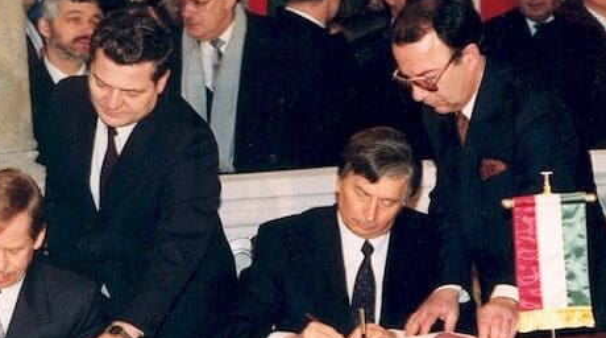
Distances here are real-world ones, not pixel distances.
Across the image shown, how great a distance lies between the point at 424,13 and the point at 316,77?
1875 millimetres

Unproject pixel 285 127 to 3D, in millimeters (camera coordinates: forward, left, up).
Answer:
(7050, 60, 141)

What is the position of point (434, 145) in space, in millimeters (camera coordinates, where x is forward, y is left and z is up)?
(5545, -351, 62)

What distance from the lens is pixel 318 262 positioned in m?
5.53

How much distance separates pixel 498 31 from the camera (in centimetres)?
766

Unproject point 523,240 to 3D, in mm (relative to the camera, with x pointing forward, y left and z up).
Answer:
(4657, -497, -162)

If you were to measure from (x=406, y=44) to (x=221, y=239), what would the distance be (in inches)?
35.6

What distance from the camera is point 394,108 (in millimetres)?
7121

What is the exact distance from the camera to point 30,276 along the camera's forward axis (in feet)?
17.2

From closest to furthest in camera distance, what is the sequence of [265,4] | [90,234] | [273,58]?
[90,234] < [273,58] < [265,4]

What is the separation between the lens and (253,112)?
23.1ft

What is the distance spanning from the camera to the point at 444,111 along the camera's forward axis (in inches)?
209

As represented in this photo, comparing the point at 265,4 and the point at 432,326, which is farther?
the point at 265,4

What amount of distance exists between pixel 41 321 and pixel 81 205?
532 mm

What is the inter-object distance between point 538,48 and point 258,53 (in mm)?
975

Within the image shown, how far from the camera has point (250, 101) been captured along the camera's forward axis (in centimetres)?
702

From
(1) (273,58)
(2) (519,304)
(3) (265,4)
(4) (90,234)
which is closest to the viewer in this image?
(2) (519,304)

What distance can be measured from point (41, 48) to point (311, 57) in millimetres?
1281

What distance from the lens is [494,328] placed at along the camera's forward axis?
4938mm

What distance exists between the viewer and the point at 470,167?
5.38 metres

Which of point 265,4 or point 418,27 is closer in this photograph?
point 418,27

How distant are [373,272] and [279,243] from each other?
26 centimetres
